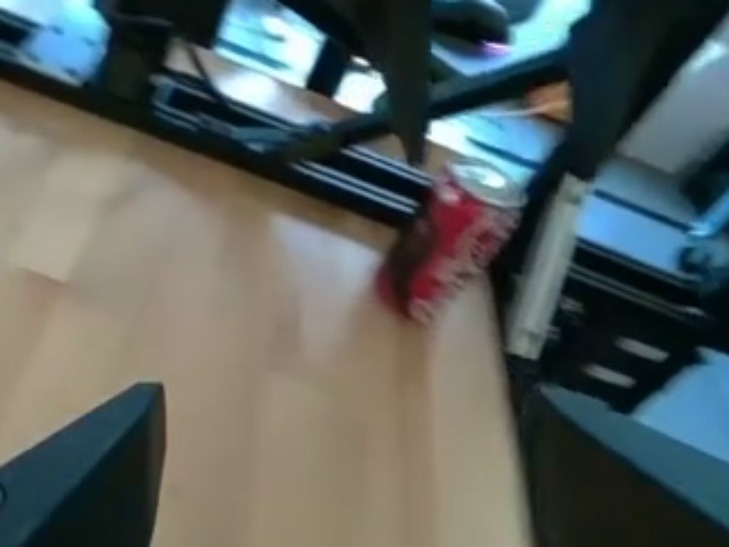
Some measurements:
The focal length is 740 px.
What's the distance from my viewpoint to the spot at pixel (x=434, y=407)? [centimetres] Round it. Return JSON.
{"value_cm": 53}

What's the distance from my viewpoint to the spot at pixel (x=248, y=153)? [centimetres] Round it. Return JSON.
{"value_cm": 61}

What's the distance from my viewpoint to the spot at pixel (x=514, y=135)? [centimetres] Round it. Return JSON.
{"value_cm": 295}

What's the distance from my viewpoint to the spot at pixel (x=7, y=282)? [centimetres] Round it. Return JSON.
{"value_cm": 43}

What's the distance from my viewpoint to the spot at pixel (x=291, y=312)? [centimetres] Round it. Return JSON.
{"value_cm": 53}

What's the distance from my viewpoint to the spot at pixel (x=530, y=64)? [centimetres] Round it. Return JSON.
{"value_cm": 57}

